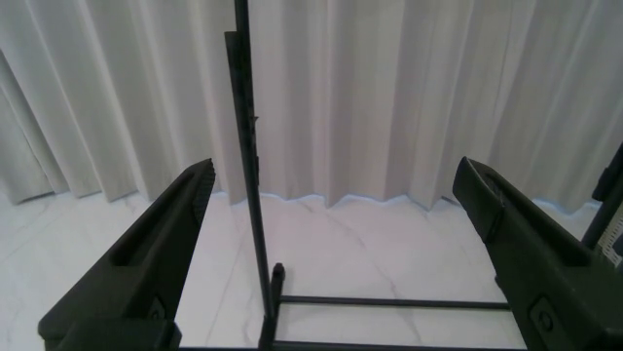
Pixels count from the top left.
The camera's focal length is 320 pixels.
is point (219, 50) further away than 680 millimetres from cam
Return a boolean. true
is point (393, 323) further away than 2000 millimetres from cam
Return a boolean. false
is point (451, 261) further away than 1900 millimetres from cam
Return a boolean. false
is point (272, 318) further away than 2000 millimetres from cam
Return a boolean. false
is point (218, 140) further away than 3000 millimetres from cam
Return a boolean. false
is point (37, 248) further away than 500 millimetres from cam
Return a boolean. true
